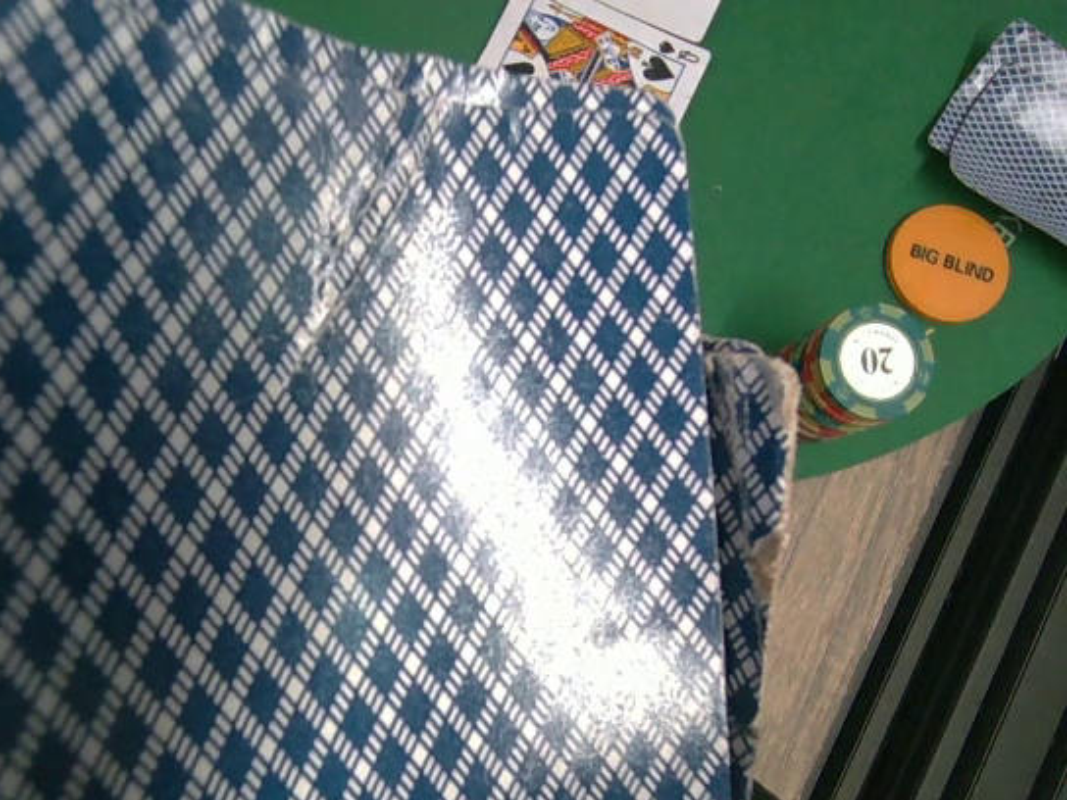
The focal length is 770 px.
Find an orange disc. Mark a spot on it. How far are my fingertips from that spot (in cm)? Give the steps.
Where the fingertips would meet: at (452, 757), depth: about 9.5 cm
Orange disc: at (946, 263), depth: about 30.6 cm
Ahead = object depth - fingertip depth = 30.6 - 9.5 = 21.1 cm
Right of the fingertips: about 20.0 cm
Down from the fingertips: about -12.1 cm
Distance = sqrt(ahead^2 + right^2 + down^2) = sqrt(21.1^2 + 20.0^2 + (-12.1)^2) = 31.5 cm
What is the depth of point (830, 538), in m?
0.299
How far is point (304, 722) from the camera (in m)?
0.049
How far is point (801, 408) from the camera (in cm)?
27.5
